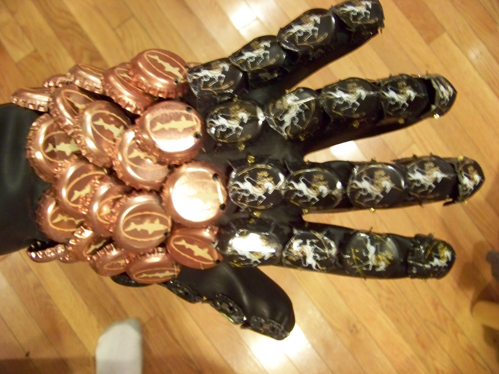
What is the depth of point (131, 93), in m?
0.22
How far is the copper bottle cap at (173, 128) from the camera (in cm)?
23.1
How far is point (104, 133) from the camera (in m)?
0.22
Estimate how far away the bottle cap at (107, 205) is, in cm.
25.3
